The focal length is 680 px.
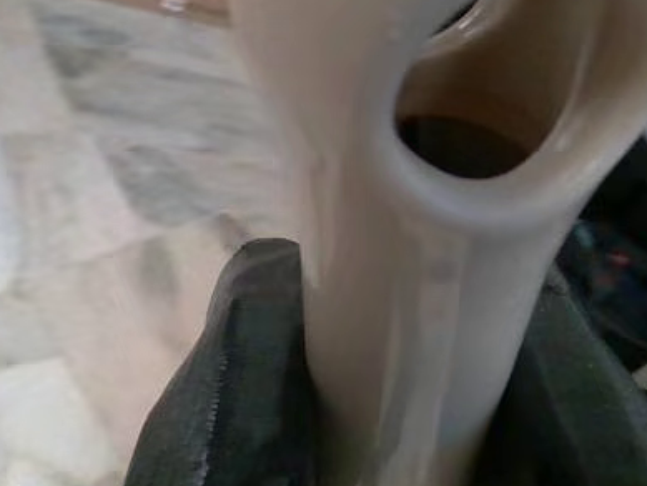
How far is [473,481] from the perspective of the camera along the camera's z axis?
7.8 centimetres

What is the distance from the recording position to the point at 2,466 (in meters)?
0.834

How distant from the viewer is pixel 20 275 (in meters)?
1.014

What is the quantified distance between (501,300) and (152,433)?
1.37 inches

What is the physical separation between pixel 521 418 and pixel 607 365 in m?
0.011

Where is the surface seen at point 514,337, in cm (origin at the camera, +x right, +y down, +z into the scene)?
(1.8, 0.9, 6.2)

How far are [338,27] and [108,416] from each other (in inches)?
37.17

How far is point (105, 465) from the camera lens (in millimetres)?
881

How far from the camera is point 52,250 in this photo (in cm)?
106.9

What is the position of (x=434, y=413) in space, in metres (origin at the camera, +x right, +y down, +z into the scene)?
(0.011, 0.016, 0.065)

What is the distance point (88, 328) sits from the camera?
100.1cm

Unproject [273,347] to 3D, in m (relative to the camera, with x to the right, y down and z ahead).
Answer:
(-0.005, 0.010, 0.068)

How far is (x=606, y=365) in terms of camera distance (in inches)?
2.71

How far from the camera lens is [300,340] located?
0.069 metres

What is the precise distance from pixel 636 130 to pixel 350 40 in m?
0.030

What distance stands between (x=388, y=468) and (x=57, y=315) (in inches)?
39.56

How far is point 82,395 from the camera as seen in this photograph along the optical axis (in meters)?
0.928
